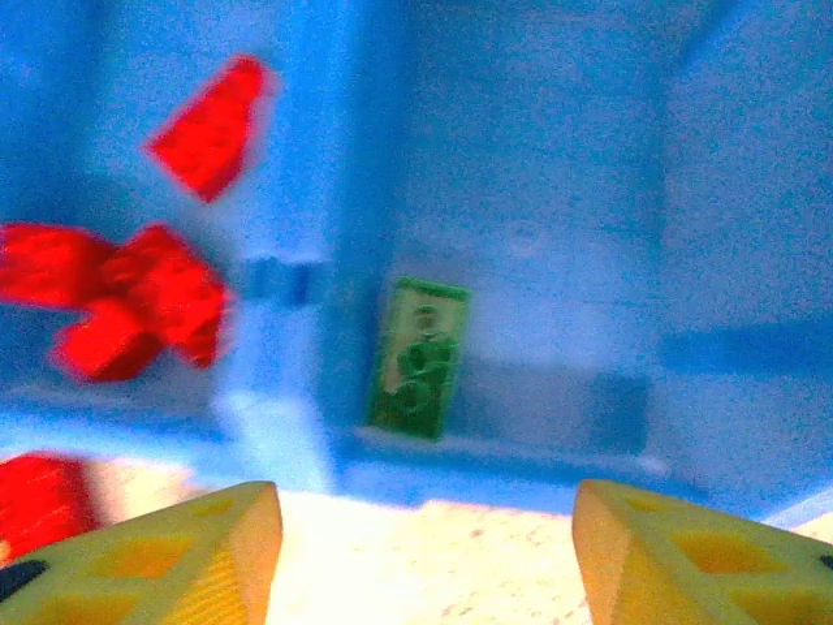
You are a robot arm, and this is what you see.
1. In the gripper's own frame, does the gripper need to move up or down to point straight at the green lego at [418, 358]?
Down.
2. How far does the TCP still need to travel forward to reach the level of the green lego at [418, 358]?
About 4.5 inches.
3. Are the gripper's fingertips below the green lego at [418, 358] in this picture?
Yes.
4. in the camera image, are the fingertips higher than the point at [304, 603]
Yes.
